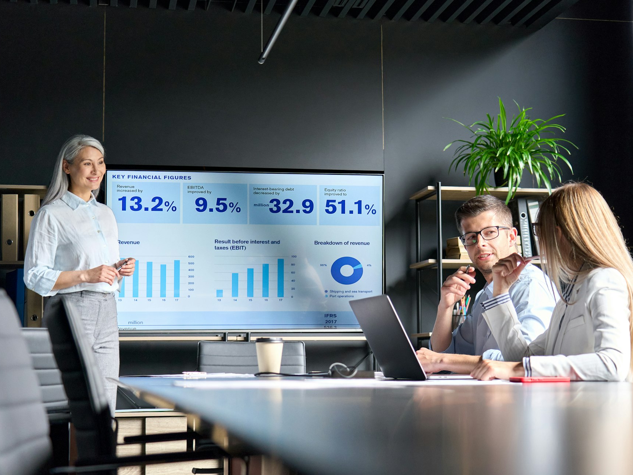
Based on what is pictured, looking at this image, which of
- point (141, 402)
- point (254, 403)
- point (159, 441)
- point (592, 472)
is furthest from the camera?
point (141, 402)

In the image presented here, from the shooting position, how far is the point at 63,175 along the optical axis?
3.18 m

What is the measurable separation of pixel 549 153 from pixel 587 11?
1130mm

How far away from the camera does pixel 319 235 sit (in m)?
4.54

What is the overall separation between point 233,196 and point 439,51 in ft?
6.11

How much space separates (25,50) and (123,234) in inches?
55.7

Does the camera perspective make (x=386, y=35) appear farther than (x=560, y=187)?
Yes

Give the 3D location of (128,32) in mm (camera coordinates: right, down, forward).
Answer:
(-1295, -1407, 4583)

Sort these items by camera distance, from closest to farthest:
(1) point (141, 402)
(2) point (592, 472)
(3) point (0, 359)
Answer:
(2) point (592, 472) < (3) point (0, 359) < (1) point (141, 402)

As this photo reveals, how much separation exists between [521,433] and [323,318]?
13.2 feet

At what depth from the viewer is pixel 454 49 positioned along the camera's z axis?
193 inches

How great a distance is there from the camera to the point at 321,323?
446 cm

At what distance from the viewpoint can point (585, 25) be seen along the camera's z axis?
4.99m

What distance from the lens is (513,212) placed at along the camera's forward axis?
445 cm

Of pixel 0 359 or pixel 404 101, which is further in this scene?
pixel 404 101

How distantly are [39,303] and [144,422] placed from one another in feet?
3.15

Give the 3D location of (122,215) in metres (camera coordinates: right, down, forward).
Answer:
(-1.27, -0.15, 4.35)

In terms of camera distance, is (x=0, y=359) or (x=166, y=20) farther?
(x=166, y=20)

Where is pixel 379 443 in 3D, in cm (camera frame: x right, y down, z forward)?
(4, 13, 41)

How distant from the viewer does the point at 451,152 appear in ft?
15.7

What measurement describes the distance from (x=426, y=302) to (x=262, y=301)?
3.73ft

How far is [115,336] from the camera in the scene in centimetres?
300

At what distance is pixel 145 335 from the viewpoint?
13.7 feet
